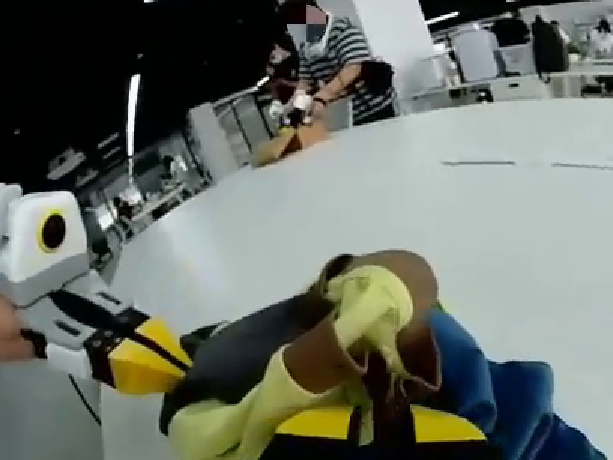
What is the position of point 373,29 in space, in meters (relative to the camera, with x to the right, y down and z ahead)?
(0.510, -1.878, 2.495)

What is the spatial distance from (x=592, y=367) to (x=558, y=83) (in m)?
2.515

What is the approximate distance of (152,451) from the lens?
0.182m

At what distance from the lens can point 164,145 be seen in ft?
18.575

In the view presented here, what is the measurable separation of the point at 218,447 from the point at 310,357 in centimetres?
6.2

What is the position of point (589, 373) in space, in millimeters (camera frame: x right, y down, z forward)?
(133, 69, 96)

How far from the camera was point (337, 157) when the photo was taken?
835mm

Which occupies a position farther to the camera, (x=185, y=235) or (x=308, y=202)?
(x=185, y=235)

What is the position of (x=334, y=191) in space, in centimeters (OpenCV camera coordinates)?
(4.7, -6.6, 54.9)

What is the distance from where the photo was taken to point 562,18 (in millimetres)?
3110

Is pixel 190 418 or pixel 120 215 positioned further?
pixel 120 215

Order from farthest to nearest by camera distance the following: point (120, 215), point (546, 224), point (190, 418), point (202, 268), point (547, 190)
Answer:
1. point (120, 215)
2. point (202, 268)
3. point (547, 190)
4. point (546, 224)
5. point (190, 418)

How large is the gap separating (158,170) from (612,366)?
6.475 meters

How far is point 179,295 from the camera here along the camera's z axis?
43.8cm

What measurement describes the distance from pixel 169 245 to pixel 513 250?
808 mm

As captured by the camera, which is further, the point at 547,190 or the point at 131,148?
the point at 131,148

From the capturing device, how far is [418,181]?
16.86 inches

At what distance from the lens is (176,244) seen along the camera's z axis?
774 millimetres

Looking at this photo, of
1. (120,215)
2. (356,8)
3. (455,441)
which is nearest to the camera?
(455,441)

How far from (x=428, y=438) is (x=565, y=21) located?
20.267 ft

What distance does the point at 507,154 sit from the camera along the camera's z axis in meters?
0.393

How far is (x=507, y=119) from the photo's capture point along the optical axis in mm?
578

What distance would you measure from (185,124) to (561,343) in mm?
6580
